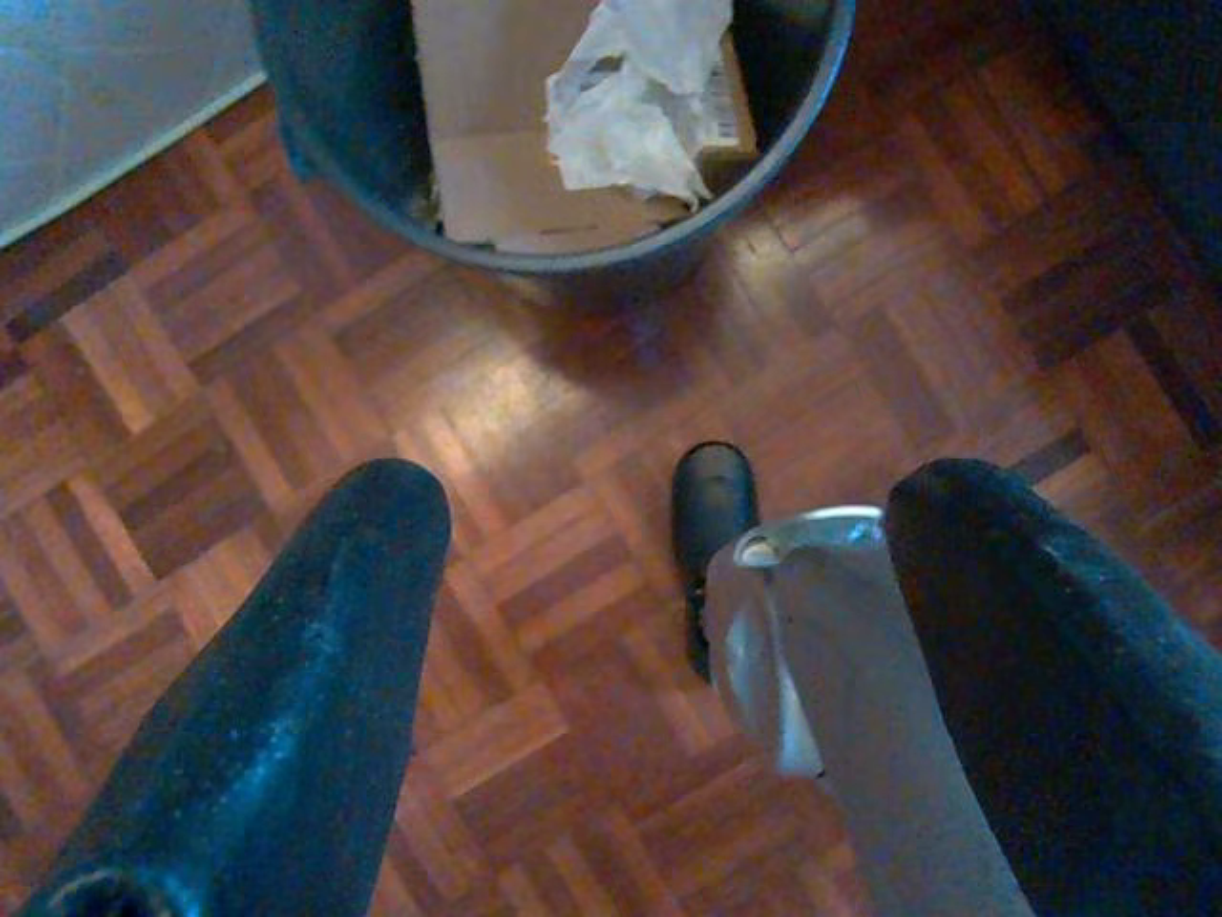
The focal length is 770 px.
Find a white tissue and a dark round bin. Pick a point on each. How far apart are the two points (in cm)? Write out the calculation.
White tissue: at (631, 119), depth: about 48.7 cm
Dark round bin: at (337, 56), depth: about 44.6 cm
Gap across the image: about 17.4 cm
Depth gap = 48.7 - 44.6 = 4.1 cm
Distance = sqrt(gap across the image^2 + depth gap^2) = sqrt(17.4^2 + 4.1^2) = 17.9 cm
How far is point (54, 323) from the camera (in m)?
0.661
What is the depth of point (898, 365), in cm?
62.9
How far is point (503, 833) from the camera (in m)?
0.637
